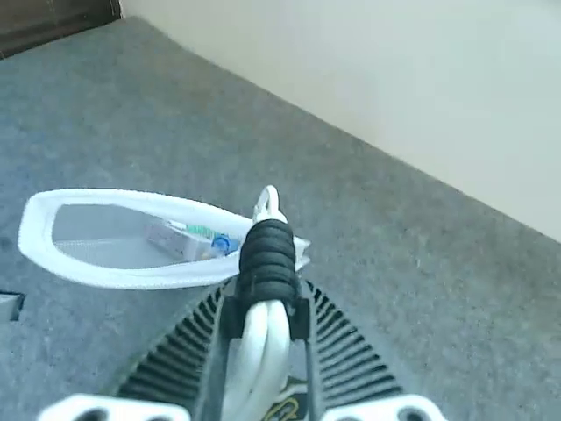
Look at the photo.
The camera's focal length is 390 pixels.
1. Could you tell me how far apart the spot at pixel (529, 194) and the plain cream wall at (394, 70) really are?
About 189 millimeters apart.
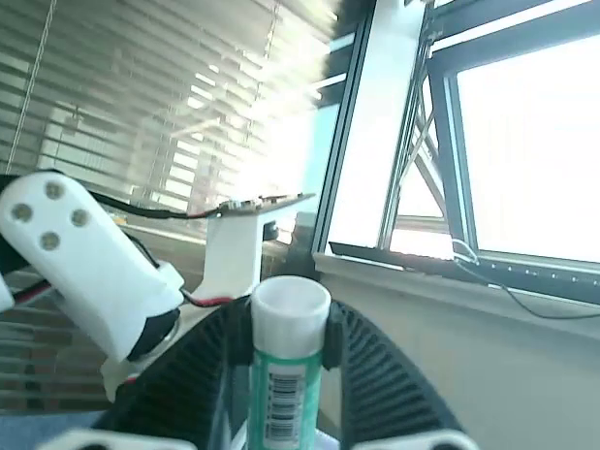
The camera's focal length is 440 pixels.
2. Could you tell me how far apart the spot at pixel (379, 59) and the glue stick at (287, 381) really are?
About 871 millimeters apart.
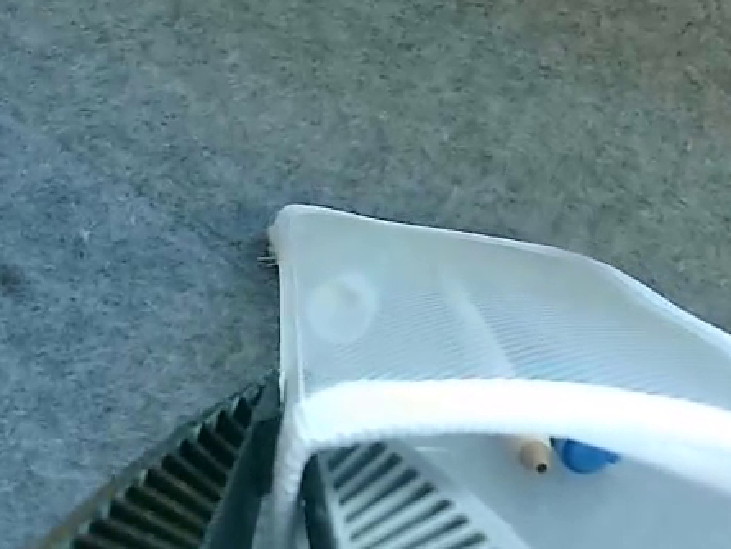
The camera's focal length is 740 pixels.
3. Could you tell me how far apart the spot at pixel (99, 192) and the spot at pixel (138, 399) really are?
About 88 millimeters apart.
